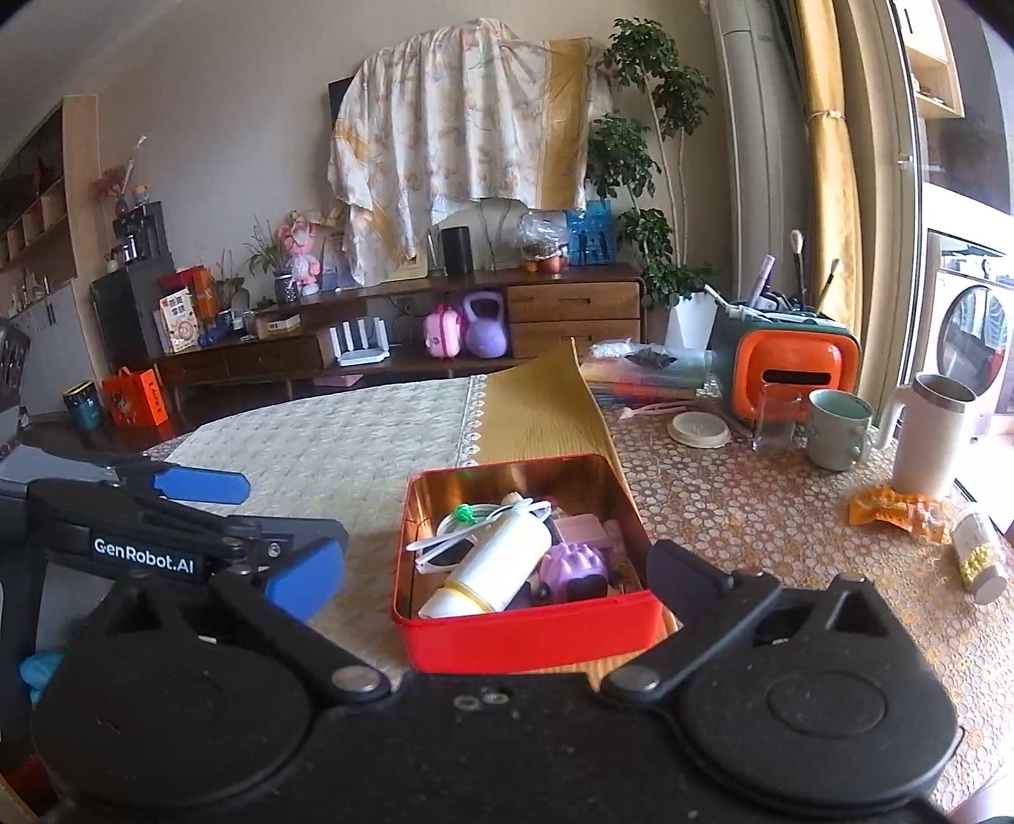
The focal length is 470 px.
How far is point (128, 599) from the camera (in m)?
0.065
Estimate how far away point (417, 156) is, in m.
1.733
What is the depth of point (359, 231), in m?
1.874
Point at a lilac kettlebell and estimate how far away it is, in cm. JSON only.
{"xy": [487, 336], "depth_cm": 184.1}
